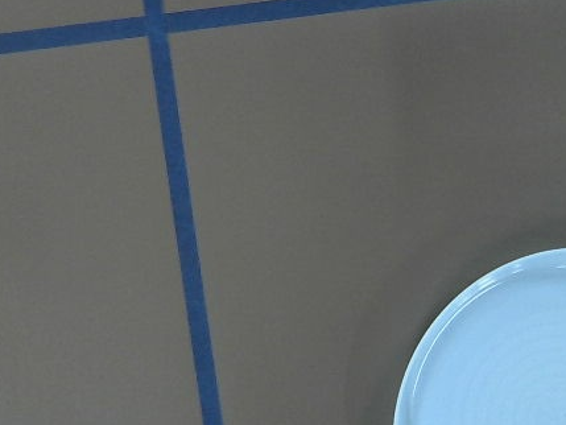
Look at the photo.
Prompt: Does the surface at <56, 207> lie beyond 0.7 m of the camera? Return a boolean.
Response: false

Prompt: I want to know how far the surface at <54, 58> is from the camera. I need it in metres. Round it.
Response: 0.31 m

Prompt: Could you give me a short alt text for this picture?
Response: A pale blue round dish sits at the lower right of a grey-brown surface marked with crossing dark blue lines.

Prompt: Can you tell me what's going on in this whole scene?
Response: The view looks down on a plain grey-brown surface with two dark blue strips crossing near the upper left. Part of a light blue, round, plate-like object with a raised rim shows in the lower right corner, cut off by the edge of the photo. The rest of the surface is empty.

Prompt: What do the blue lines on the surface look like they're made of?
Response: Probably blue tape

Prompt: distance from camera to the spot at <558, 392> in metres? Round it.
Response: 0.33 m

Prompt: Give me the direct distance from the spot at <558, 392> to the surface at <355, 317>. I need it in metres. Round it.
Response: 0.12 m

